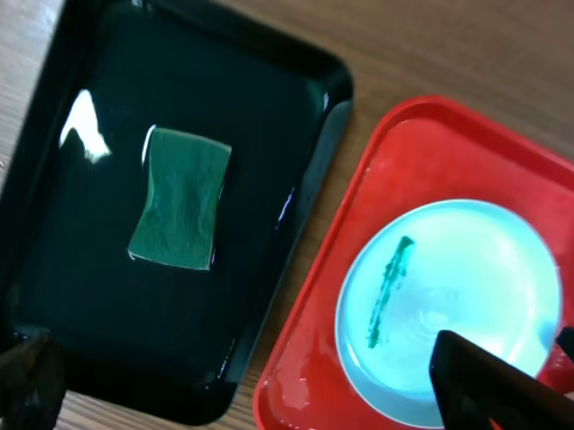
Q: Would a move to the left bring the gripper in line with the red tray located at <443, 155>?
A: No.
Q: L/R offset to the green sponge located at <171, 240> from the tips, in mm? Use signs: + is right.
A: -51
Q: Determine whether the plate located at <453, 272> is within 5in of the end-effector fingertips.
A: No.
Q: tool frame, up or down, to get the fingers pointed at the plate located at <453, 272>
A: down
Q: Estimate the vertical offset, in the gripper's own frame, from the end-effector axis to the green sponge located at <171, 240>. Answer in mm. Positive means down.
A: 57
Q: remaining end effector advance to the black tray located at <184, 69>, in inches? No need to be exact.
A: 9
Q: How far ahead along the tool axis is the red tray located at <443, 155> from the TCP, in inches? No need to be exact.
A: 9
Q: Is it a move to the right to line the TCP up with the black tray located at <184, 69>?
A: No.
